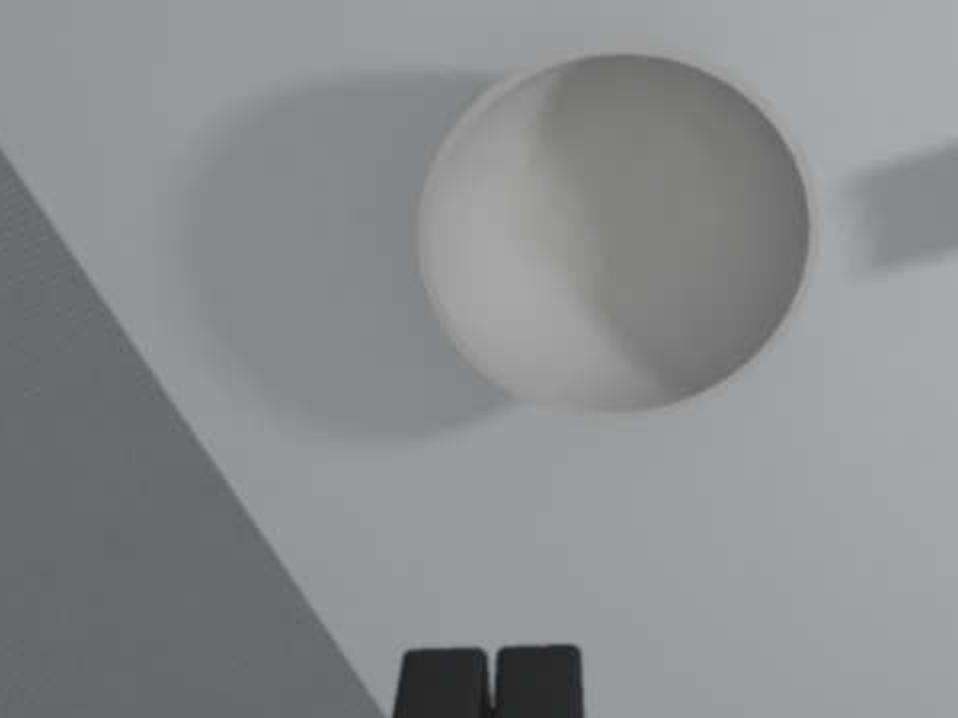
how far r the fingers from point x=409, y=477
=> Roughly 0.228 m
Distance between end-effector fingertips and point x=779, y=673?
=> Roughly 0.290 m
